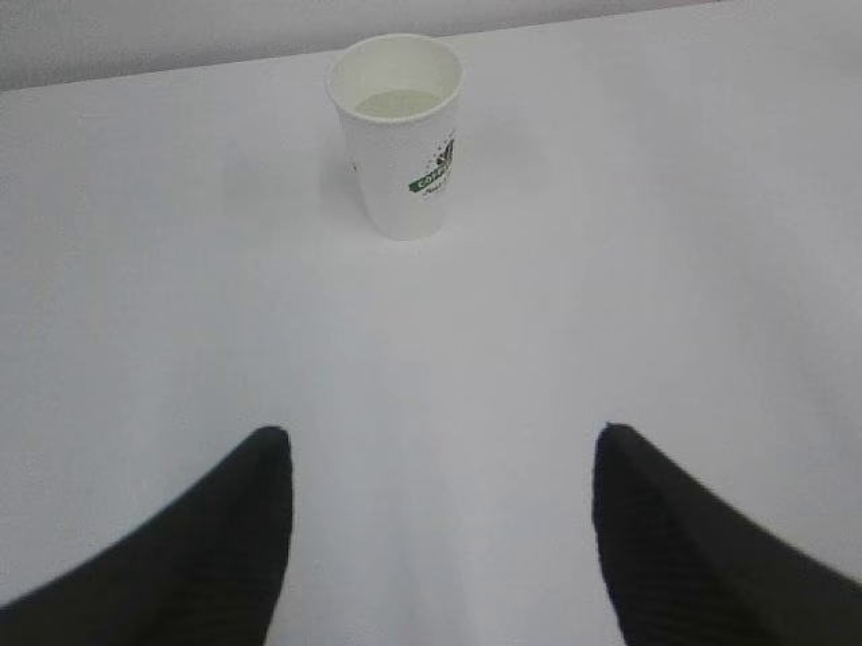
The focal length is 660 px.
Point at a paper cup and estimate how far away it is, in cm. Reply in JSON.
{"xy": [393, 86], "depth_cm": 44.8}
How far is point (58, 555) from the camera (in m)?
0.355
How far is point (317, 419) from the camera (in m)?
0.397
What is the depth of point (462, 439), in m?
0.386
